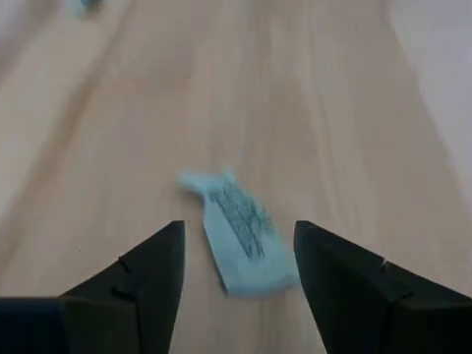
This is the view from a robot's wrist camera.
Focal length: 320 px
Question: Measured only along the gripper's pointing direction, how far away from the fingertips is the white-and-green Stevia packet at pixel (238, 236)? A rough figure will do. Use a full sentence.
Answer: For the fingertips to be even with the white-and-green Stevia packet at pixel (238, 236), the arm must advance 1 centimeter.

